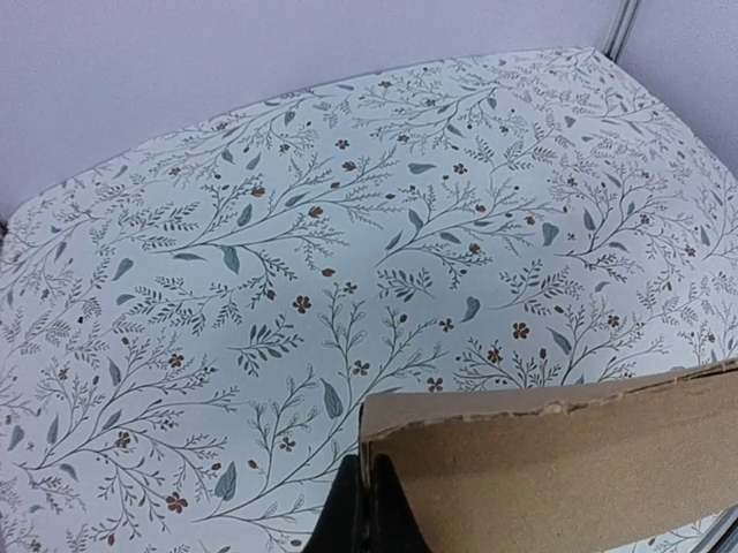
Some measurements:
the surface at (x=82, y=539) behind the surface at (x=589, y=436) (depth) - 112 millimetres
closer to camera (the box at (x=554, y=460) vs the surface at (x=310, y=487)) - The surface at (x=310, y=487)
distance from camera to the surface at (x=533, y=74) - 551 millimetres
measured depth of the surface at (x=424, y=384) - 310 millimetres
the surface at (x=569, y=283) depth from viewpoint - 354 millimetres
